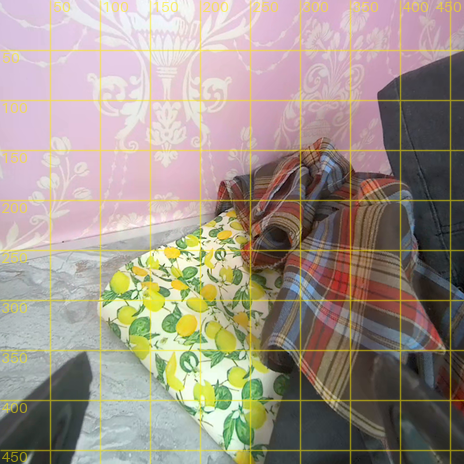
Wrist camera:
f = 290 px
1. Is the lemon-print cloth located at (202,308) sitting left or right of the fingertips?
Left, no doubt.
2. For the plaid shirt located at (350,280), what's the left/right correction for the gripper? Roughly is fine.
8 cm right, more or less.
